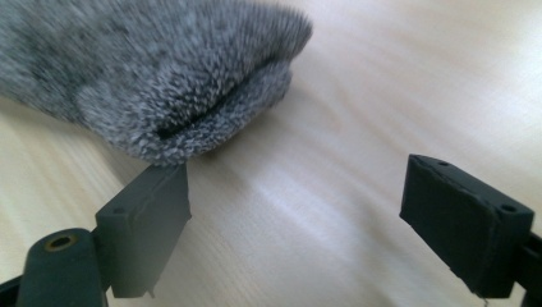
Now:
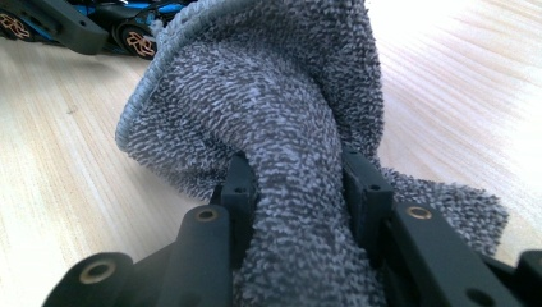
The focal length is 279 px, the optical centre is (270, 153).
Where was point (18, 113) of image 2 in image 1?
out of view
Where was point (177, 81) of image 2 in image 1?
out of view
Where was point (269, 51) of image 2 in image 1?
out of view
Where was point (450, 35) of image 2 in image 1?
out of view
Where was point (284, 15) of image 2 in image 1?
out of view
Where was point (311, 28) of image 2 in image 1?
out of view
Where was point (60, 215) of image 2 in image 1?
out of view
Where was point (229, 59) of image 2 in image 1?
out of view
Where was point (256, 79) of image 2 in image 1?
out of view
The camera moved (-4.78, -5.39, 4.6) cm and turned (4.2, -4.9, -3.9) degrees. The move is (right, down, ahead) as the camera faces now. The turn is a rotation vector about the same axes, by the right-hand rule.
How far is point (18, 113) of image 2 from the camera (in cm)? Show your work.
Same point in image 1: out of view, so can't triangulate
Estimated depth ~ 14.7 cm
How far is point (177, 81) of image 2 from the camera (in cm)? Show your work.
Same point in image 1: out of view, so can't triangulate
Estimated depth ~ 8.8 cm
